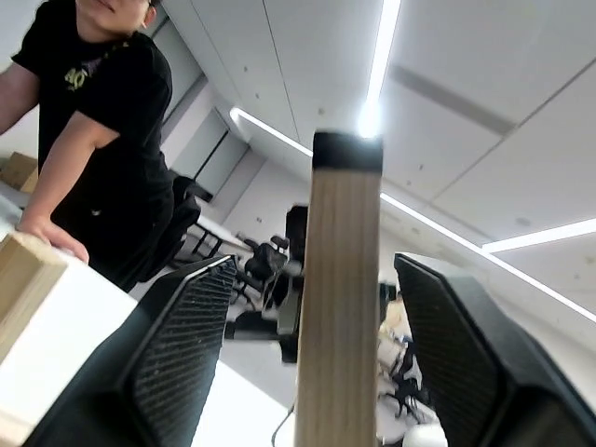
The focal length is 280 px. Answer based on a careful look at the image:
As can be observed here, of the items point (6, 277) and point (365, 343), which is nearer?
point (365, 343)

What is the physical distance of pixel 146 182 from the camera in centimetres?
95.1

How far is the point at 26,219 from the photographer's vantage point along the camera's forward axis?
2.189 ft

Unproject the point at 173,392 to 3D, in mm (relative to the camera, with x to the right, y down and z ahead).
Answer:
(-30, 33, 62)

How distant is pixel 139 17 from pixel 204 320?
97.4cm

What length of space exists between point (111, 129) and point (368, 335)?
93.8cm

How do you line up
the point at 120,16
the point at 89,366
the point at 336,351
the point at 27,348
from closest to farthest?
the point at 89,366 < the point at 336,351 < the point at 27,348 < the point at 120,16

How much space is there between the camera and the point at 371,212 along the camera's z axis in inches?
3.59

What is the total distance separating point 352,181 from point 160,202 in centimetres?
108.3

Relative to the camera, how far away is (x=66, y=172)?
0.708 metres

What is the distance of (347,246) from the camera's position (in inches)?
3.64

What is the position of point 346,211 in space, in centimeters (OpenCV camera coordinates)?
(1.3, -1.0, 9.2)

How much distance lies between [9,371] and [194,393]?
440 mm

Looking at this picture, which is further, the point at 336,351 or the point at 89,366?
the point at 336,351

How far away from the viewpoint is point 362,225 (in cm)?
9.2

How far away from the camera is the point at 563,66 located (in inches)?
60.19

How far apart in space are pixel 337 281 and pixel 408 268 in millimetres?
28

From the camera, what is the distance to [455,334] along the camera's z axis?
6.2cm

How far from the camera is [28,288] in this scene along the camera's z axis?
168 mm

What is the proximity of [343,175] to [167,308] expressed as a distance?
63 millimetres

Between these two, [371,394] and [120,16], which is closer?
[371,394]

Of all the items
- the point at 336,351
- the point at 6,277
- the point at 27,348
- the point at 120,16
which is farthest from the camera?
the point at 120,16

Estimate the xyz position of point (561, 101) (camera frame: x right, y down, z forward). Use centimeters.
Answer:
(155.3, -86.7, 171.9)
